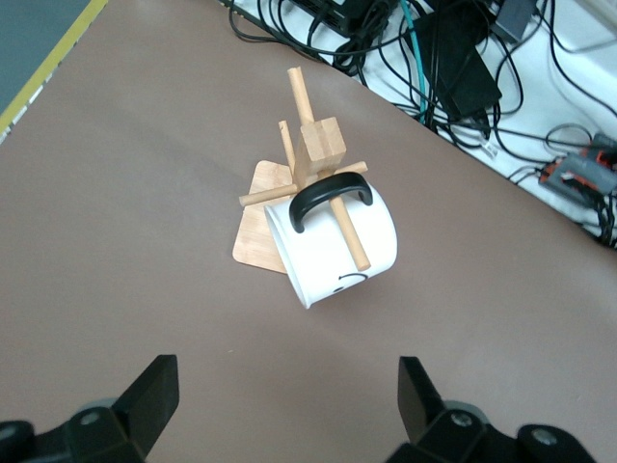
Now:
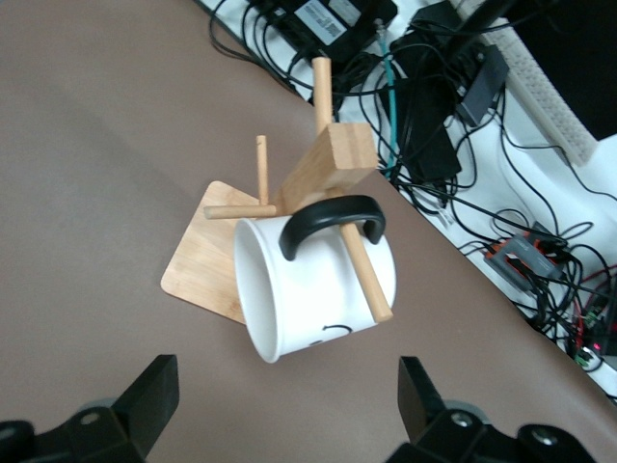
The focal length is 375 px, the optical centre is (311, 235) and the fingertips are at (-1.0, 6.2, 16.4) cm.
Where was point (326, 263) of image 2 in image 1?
[329, 228]
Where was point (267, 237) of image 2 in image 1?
[281, 218]
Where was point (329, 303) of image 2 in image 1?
[337, 258]
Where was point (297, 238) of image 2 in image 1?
[298, 216]
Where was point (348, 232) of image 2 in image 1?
[334, 205]
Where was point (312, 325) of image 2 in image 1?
[330, 277]
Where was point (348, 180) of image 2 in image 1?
[330, 164]
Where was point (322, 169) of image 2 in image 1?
[306, 160]
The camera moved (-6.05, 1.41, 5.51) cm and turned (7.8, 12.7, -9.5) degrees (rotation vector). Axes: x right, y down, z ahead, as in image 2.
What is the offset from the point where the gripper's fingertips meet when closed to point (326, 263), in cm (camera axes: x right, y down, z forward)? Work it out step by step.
Match in image 1: (329, 228)
Lens distortion: small
Without the rotation = (329, 228) rotated by (-7.8, -12.7, 9.5) degrees = (242, 276)
Parallax in x = 242 - 326 = -84 px
Pixels from centre = 242 - 311 = -69 px
Depth = (focal length * move right - pixels from centre * move ahead) / parallax = (375 * (-6.05) - (-69) * 5.51) / (-84) = (-2268.75 - (-380.19)) / (-84) = -1888.56 / (-84) = 22.5 cm
Right of the camera = (x - centre x) * depth / focal length = (326 - 311) * 22.5 / 375 = 0.9 cm
Down from the camera = (y - centre y) * depth / focal length = (263 - 235) * 22.5 / 375 = 1.7 cm
From the fingertips = (right, down, depth) - fingertips = (0.9, 1.7, 22.5) - (-1.0, 6.2, 16.4) = (1.9, -4.5, 6.1) cm
Between the fingers? no
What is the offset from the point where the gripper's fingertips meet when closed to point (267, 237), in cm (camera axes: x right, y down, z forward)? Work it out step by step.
Match in image 1: (281, 218)
Lens distortion: small
Without the rotation = (281, 218) rotated by (-7.8, -12.7, 9.5) degrees = (194, 257)
Parallax in x = 194 - 267 = -73 px
Pixels from centre = 194 - 311 = -117 px
Depth = (focal length * move right - pixels from centre * move ahead) / parallax = (375 * (-6.05) - (-117) * 5.51) / (-73) = (-2268.75 - (-644.67)) / (-73) = -1624.08 / (-73) = 22.2 cm
Right of the camera = (x - centre x) * depth / focal length = (267 - 311) * 22.2 / 375 = -2.6 cm
Down from the camera = (y - centre y) * depth / focal length = (237 - 235) * 22.2 / 375 = 0.1 cm
From the fingertips = (right, down, depth) - fingertips = (-2.6, 0.1, 22.2) - (-1.0, 6.2, 16.4) = (-1.6, -6.1, 5.8) cm
Between the fingers? no
